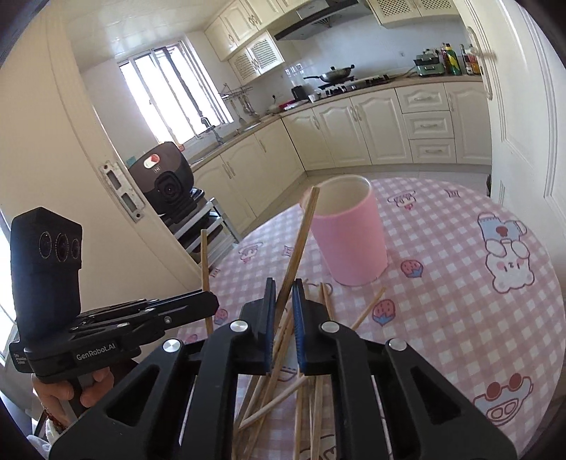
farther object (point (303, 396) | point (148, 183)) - point (148, 183)
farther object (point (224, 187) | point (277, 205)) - point (277, 205)
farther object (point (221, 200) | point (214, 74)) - point (214, 74)
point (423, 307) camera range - 0.6 feet
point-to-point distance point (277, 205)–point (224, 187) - 2.1 feet
